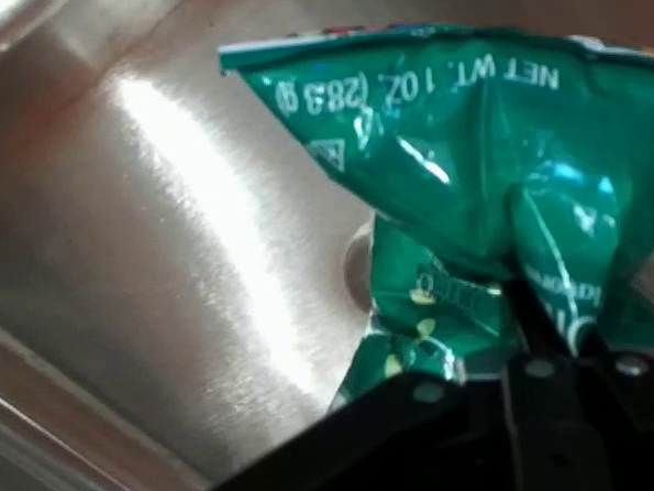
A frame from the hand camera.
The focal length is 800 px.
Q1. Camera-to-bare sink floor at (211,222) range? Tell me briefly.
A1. Close to 349 millimeters.

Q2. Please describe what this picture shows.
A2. The picture shows a crumpled green packet with white printing, seen upside down near black gripper fingers, above a shiny metal basin.

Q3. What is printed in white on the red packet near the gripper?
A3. The packet is green rather than red, and its white printing includes the words "NET WT. 1 OZ (28.3g)".

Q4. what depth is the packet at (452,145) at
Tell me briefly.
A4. 139 millimeters, roughly.

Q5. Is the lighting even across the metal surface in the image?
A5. No, a bright streak of glare runs across the metal surface.

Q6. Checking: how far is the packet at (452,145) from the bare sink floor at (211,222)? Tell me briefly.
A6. About 222 millimeters apart.

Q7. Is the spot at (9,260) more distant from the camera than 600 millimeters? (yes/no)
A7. No

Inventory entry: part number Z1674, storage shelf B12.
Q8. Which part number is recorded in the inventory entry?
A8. The recorded part number is Z1674.

